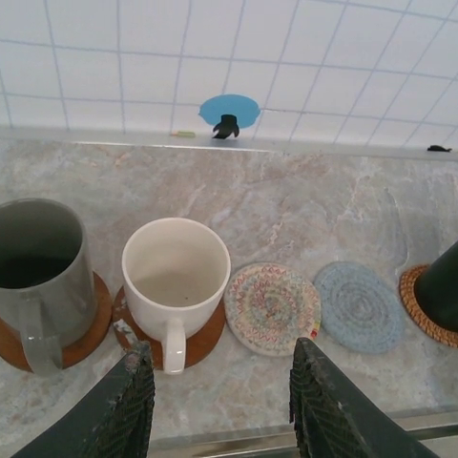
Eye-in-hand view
Can you tell whether the patterned coaster at <272, 305> is broader than 6 cm? Return a boolean.

True

From the camera, how far is the patterned coaster at <272, 305>?

About 39.5 cm.

Depth to the cup at <175, 261>, please.

About 34.0 cm.

